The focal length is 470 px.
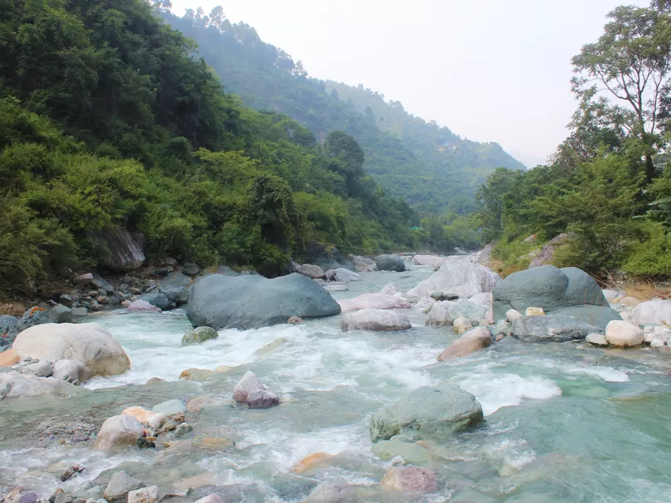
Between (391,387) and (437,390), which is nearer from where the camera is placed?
(437,390)

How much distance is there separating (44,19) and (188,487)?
22843 mm

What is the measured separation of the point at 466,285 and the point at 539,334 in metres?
6.24

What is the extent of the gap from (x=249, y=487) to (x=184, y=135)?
1224 inches

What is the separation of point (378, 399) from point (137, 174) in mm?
17823

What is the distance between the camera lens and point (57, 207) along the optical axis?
14443 mm

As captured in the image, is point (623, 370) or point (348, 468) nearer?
point (348, 468)

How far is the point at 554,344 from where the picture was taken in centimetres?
842

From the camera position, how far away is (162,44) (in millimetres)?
30473

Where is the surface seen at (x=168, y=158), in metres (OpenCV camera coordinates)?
(-9.40, -5.23, 26.38)

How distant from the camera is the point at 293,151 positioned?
163ft

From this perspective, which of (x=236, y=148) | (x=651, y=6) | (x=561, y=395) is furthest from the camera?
(x=236, y=148)

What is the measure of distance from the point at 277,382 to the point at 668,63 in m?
21.3

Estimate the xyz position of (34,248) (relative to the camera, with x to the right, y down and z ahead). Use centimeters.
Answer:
(-761, -8, 1176)

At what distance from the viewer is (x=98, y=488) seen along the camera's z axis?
3.53 metres

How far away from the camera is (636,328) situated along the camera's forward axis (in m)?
8.16

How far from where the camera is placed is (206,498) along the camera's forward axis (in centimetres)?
332

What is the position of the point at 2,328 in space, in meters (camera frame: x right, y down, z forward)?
(-6.08, 1.40, 8.50)

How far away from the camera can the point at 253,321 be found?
10747 millimetres

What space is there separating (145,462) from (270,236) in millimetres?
20881

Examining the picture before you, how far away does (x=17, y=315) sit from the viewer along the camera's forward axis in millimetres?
10287

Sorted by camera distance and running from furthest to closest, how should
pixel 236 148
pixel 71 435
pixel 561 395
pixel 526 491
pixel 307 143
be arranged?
pixel 307 143 → pixel 236 148 → pixel 561 395 → pixel 71 435 → pixel 526 491

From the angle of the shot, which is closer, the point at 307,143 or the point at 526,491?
the point at 526,491
